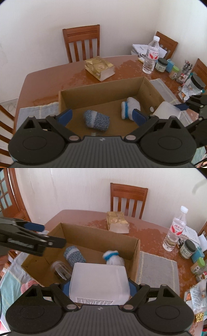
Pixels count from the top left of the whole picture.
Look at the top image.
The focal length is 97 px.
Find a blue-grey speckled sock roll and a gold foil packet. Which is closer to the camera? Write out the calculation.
Blue-grey speckled sock roll: at (96, 119), depth ≈ 26.5 cm
Gold foil packet: at (99, 68), depth ≈ 41.5 cm
Comparison: 26.5 < 41.5
Closer to the camera: blue-grey speckled sock roll
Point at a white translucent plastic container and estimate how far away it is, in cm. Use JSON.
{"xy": [167, 109], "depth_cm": 17.0}
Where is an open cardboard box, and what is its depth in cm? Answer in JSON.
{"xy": [98, 90], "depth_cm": 29.0}
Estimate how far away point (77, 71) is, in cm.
48.4
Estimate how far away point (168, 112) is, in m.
0.165
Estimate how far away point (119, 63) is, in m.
0.554
